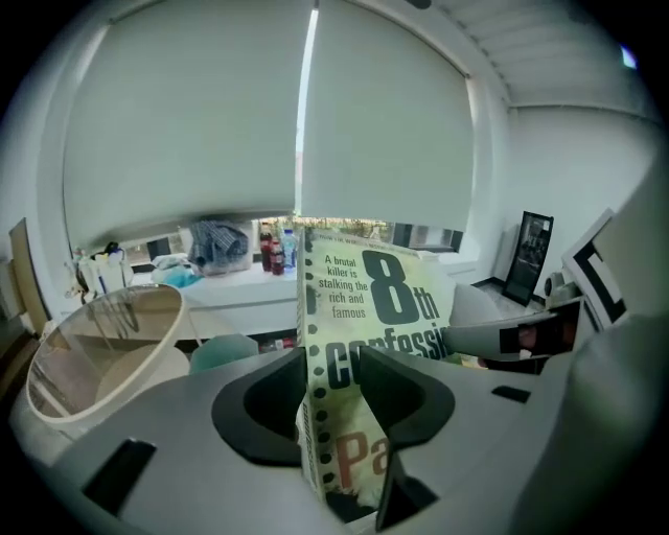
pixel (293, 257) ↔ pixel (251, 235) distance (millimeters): 249
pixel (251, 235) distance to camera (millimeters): 747
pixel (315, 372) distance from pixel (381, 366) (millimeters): 46
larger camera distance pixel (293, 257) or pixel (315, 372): pixel (293, 257)
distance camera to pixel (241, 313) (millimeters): 672
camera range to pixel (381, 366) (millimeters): 73
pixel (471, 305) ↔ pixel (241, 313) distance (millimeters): 1030
